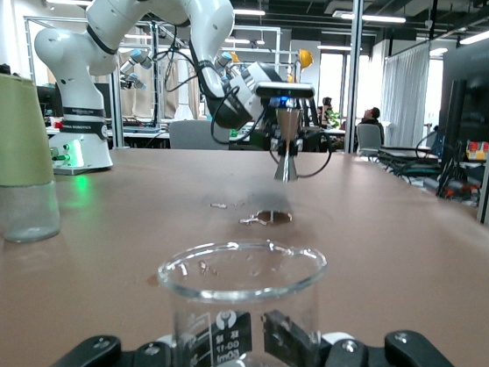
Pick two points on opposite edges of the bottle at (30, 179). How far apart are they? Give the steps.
Real size ≈ 22.8 cm
Endpoints: (30, 81), (30, 241)
Size in the image = 241 - 81 = 160 px
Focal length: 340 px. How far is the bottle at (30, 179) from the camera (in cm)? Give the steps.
Distance from the camera = focal length · real size / size in the image = 340 · 22.8 / 160 = 48.5 cm
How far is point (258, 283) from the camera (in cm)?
14.8
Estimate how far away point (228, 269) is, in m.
0.146
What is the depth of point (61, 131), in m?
0.990
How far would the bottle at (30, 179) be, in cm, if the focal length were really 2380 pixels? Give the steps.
Distance from the camera = focal length · real size / size in the image = 2380 · 22.8 / 160 = 339.1 cm
